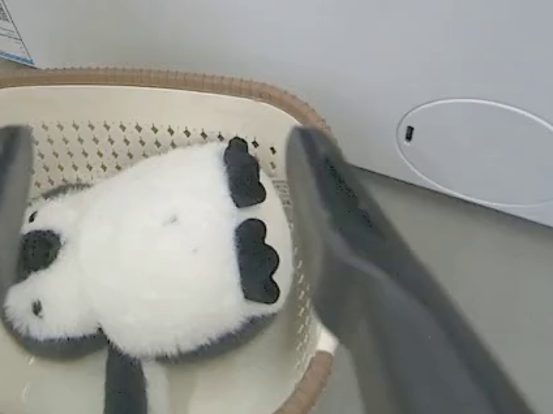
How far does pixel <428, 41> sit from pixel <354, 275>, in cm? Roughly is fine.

34

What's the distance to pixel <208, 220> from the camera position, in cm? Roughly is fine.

41

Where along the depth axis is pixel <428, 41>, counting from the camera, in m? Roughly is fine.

0.40

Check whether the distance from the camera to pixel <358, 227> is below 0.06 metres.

no

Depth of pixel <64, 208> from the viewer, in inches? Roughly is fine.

17

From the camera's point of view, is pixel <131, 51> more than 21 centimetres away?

yes

